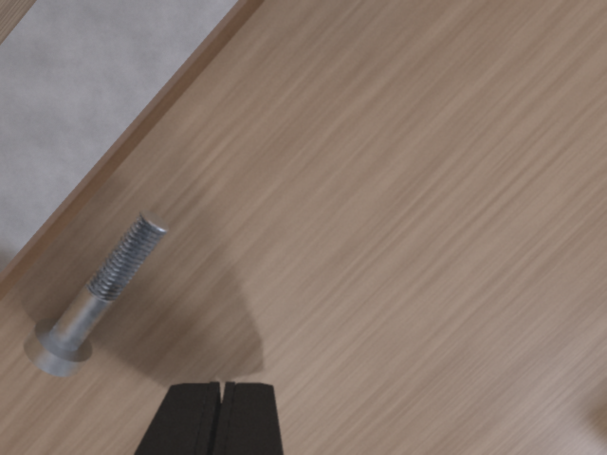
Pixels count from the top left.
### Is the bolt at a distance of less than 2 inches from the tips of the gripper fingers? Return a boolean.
True

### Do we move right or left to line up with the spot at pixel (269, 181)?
Right.

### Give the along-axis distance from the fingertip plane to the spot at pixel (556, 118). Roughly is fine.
1 inch.

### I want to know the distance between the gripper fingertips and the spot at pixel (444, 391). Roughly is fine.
2 inches.

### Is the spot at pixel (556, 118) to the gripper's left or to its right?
Right.

